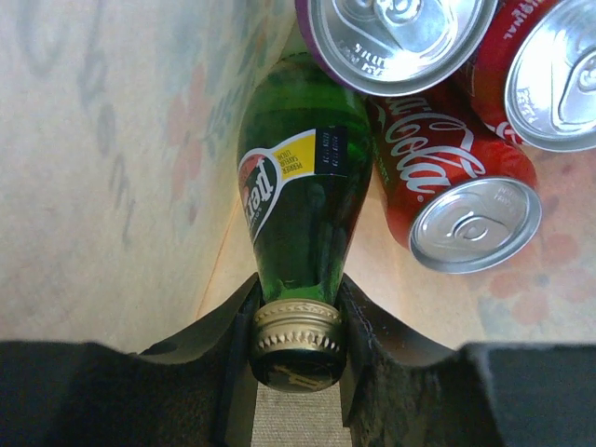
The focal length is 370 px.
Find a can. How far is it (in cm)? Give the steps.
Pixel: (379, 47)
Endpoints: (309, 48), (474, 48)
Apparent size = 474 - 309 = 165 px
Actual size ≈ 5.2 cm
Depth = focal length * actual size / apparent size = 370 * 5.2 / 165 = 11.7 cm
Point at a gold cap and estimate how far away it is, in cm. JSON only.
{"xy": [299, 334], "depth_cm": 8.8}
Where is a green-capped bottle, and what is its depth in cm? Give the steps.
Pixel: (304, 151)
Endpoints: (248, 223), (355, 223)
Apparent size = 355 - 248 = 107 px
Actual size ≈ 3.8 cm
Depth = focal length * actual size / apparent size = 370 * 3.8 / 107 = 13.1 cm
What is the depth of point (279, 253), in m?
0.11
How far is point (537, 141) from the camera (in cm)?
12.9
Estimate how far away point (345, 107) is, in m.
0.14
